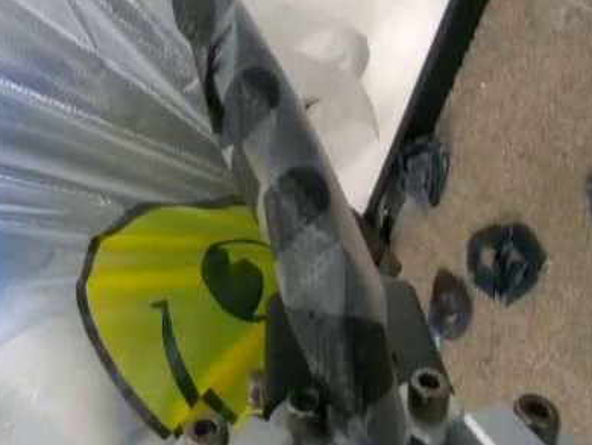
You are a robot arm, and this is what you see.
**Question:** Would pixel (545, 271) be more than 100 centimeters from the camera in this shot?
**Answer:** No.

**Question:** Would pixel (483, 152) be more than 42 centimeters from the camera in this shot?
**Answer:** Yes.

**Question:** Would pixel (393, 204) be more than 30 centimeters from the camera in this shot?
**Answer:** Yes.

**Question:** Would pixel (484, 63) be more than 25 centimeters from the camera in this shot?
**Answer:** Yes.

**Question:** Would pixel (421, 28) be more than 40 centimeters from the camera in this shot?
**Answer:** Yes.

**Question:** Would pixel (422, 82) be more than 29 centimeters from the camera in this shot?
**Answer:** Yes.

